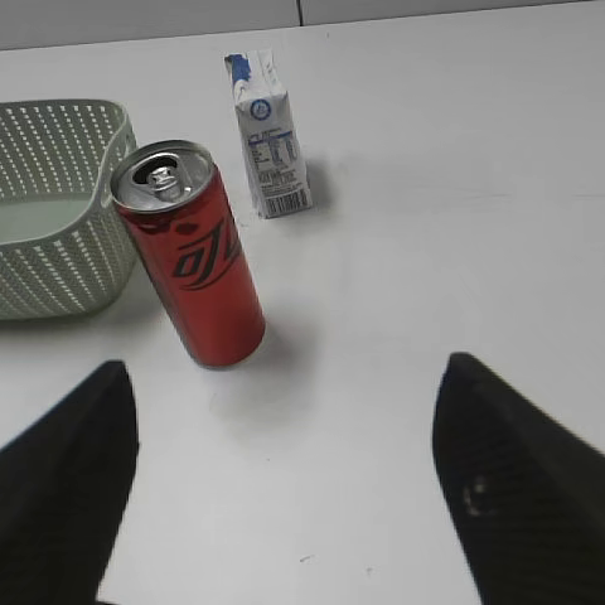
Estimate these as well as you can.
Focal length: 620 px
The lateral correction needed for the can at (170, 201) is to the left.
